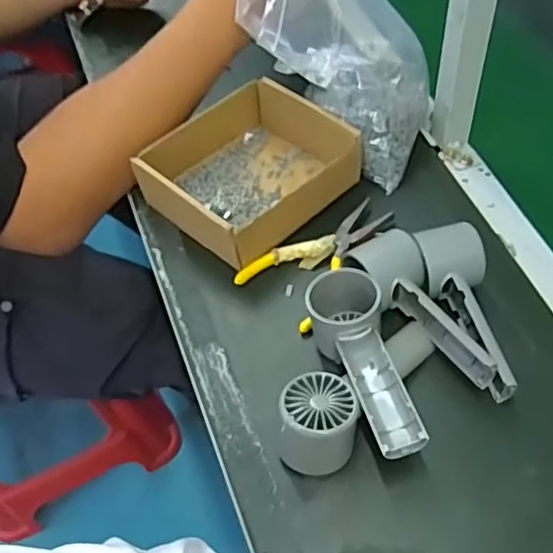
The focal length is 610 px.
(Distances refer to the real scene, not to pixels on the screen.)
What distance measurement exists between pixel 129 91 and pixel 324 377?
0.362 metres

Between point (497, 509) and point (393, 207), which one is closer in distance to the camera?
point (497, 509)

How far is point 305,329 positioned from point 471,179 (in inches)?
9.79

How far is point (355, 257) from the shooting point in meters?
0.492

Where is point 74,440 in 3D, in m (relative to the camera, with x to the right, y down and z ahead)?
(-0.438, 0.371, 1.402)

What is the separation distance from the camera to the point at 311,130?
0.631 metres

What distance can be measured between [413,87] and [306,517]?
0.450 metres

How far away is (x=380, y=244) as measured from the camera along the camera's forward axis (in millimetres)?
496

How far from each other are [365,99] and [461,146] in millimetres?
121

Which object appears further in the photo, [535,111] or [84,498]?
[84,498]

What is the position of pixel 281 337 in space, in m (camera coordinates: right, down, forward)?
(0.006, 0.053, 0.518)

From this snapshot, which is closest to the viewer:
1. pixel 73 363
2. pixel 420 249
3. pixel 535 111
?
pixel 420 249

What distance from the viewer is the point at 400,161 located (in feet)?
2.018

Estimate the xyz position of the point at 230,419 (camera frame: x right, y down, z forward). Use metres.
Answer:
(-0.034, 0.112, 0.473)

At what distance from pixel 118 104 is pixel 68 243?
13.8 cm

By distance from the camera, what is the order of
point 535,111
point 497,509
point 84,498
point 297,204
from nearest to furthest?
1. point 497,509
2. point 297,204
3. point 535,111
4. point 84,498

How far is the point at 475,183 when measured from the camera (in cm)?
61.3

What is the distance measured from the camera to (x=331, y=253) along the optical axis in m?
0.561

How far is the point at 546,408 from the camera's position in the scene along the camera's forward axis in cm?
44.3

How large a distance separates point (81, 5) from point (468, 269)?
1.938ft

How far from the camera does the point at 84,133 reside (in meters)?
0.623

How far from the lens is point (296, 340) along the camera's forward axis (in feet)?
1.685
